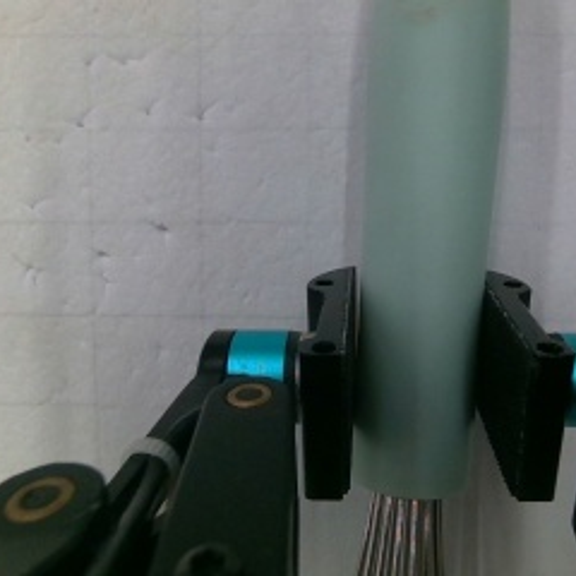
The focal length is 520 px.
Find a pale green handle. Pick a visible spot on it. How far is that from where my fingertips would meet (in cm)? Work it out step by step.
Where the fingertips would meet: pixel (407, 322), depth ≈ 11.4 cm
Pale green handle: pixel (438, 44), depth ≈ 7.7 cm
Forward = object depth − fingertip depth = 7.7 − 11.4 = -3.7 cm
Right of the fingertips ≈ 0.2 cm
Down from the fingertips ≈ -4.4 cm
Total distance = √(forward² + right² + down²) = √((-3.7)² + 0.2² + (-4.4)²) = 5.8 cm
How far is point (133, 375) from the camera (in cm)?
11.2
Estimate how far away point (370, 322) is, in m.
0.085
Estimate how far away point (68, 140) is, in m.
0.109
